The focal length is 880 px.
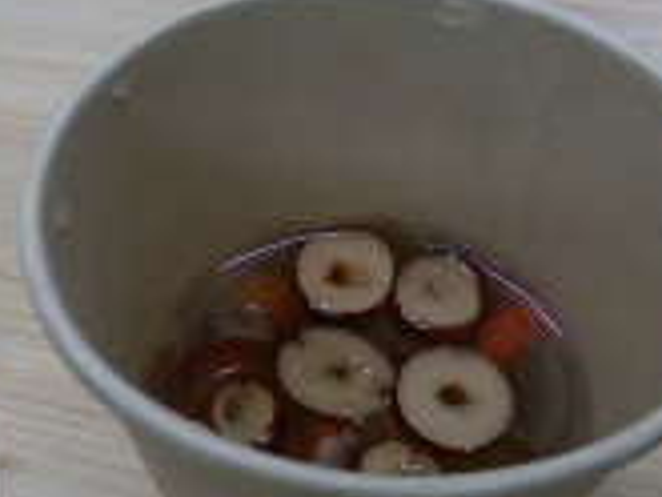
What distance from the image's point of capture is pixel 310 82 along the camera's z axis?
12.1cm

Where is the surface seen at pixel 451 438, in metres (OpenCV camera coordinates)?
(0.016, 0.025, 0.114)

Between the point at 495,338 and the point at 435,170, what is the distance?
0.085 ft

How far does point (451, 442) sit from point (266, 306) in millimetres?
33

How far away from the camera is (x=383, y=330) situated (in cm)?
12.7

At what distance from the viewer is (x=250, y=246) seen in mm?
131

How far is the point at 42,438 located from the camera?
159 mm

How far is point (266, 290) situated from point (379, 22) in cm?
4.1

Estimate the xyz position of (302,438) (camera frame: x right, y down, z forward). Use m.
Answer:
(-0.004, 0.026, 0.116)

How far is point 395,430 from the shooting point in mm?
115

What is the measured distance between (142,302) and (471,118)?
52mm

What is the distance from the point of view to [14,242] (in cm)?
19.3

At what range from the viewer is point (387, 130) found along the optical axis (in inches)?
5.01

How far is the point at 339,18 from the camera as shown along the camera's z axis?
11.7 cm

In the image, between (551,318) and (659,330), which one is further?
(551,318)

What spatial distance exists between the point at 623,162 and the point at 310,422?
0.052 meters

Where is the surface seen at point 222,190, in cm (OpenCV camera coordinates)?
(-1.5, -0.8, 12.4)

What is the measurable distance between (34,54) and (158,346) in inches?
5.85

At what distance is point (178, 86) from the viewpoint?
0.111m
